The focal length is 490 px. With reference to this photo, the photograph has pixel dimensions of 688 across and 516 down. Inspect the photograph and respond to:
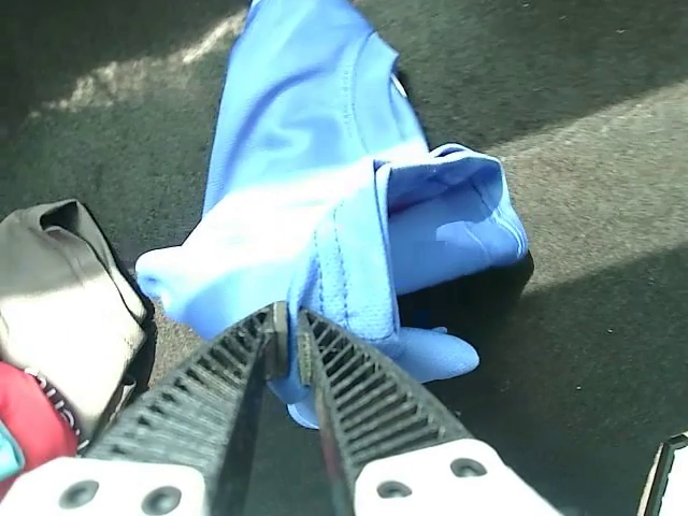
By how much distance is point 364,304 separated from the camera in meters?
0.154

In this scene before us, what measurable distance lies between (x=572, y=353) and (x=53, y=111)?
0.344 m

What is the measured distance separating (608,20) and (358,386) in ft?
0.945

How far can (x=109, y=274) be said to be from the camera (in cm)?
29.1

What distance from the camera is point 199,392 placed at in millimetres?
97

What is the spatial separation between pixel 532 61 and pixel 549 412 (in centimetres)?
20.5

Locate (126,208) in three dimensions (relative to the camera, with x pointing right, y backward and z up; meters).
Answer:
(-0.125, -0.298, 0.026)

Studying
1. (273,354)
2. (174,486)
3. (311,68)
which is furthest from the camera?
(311,68)

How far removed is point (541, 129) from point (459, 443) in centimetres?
25.0

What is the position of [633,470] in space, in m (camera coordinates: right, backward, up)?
(0.176, -0.285, -0.128)

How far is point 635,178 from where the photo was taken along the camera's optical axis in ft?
0.930

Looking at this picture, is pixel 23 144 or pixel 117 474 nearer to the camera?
pixel 117 474

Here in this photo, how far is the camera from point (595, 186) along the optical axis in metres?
0.285

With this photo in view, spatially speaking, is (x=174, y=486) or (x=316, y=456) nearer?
(x=174, y=486)

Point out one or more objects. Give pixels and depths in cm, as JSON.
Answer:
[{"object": "grey shirt", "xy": [65, 275], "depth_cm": 28.7}]

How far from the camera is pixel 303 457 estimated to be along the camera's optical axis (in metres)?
0.296

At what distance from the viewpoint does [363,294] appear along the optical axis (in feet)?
0.508

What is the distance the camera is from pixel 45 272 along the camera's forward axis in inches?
11.33
